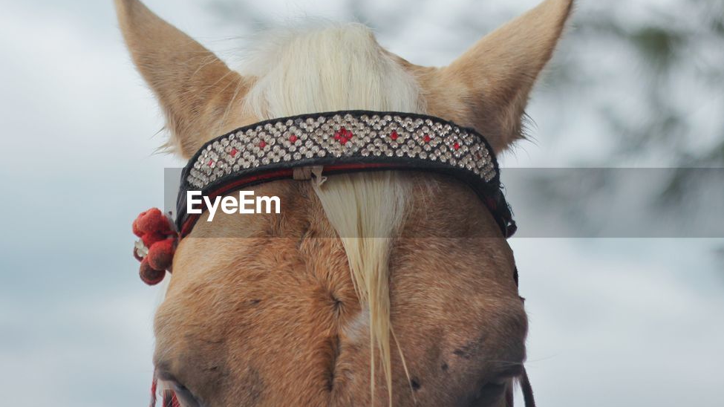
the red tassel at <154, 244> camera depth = 840 millimeters
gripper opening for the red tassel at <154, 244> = 27 millimeters
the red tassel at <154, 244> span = 50 millimeters
